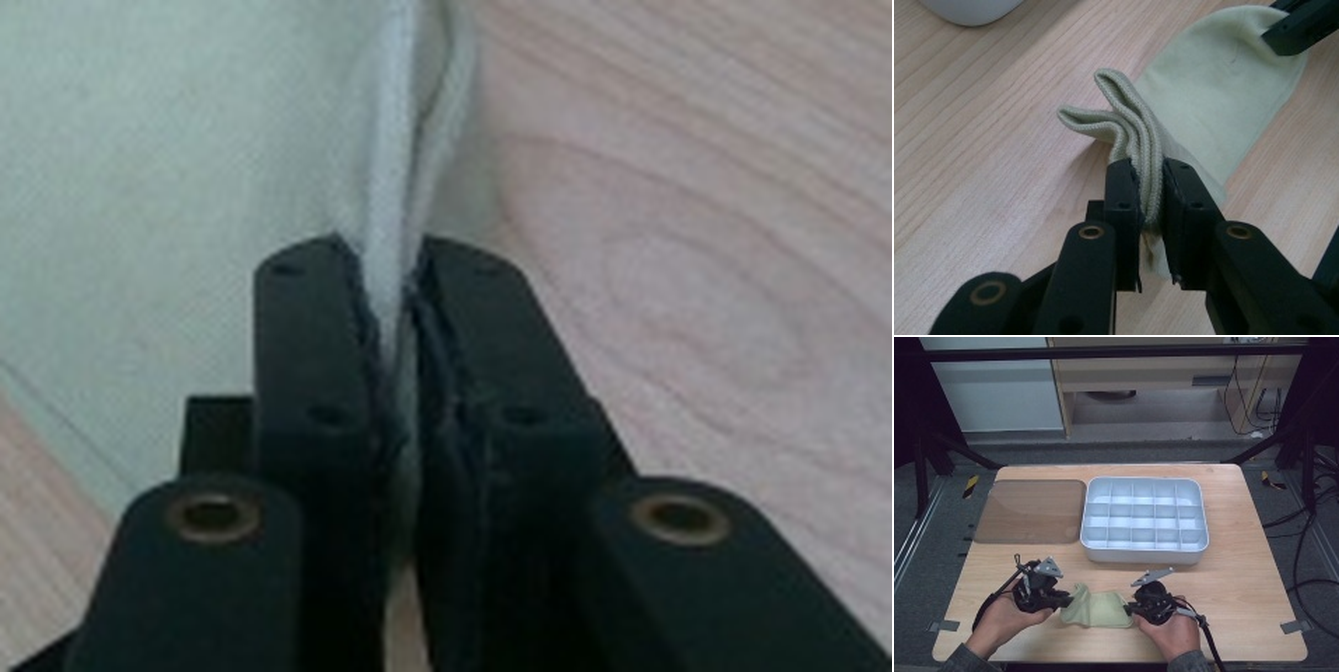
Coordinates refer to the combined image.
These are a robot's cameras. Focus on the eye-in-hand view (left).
(1) Is pixel 329,177 more distant from the camera than 27 cm?
Solution: no
(2) Given pixel 276,590 and pixel 562,362, return the one farther from the camera.
Solution: pixel 562,362
(3) Camera distance of pixel 509,532, in cm? Round it.
Solution: 8 cm
(4) Looking at this photo, what's the depth of pixel 2,336, in cm? Round it.
Solution: 14 cm
(5) What's the distance from my viewpoint to pixel 155,426, in cm? Round it.
Solution: 12 cm
(6) What's the depth to pixel 123,150, in cm? Round it.
Solution: 14 cm
